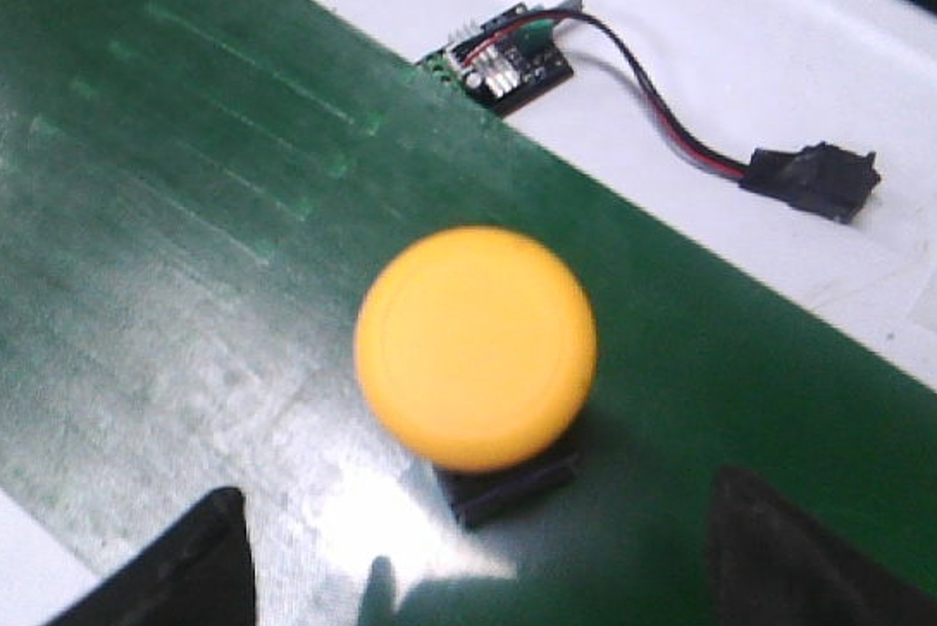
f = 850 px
Q: Ignoring left-right and up-down, how far ahead of the fingers along the approach axis is the yellow button?
A: 3.1 cm
Q: what correction lines the end effector up with the yellow button? horizontal and vertical
A: left: 0.2 cm, up: 1.8 cm
